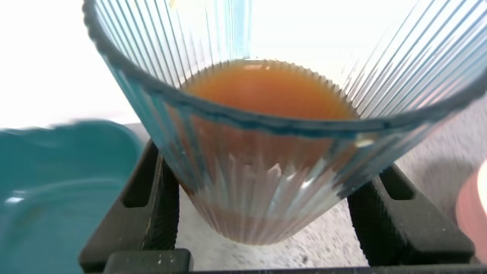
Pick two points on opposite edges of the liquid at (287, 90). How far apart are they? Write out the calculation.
True size ≈ 6.8 cm
Edges: (197, 77), (340, 98)
Size in the image = √((340 − 197)² + (98 − 77)²) = 145 px
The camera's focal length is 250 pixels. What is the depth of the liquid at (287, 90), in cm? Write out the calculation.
Distance from the camera = focal length × true size / size in the image = 250 × 6.8 / 145 = 11.7 cm
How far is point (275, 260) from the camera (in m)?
0.259
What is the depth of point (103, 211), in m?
0.281
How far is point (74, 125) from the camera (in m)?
0.261
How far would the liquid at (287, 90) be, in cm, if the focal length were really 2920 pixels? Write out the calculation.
Distance from the camera = focal length × true size / size in the image = 2920 × 6.8 / 145 = 136.9 cm
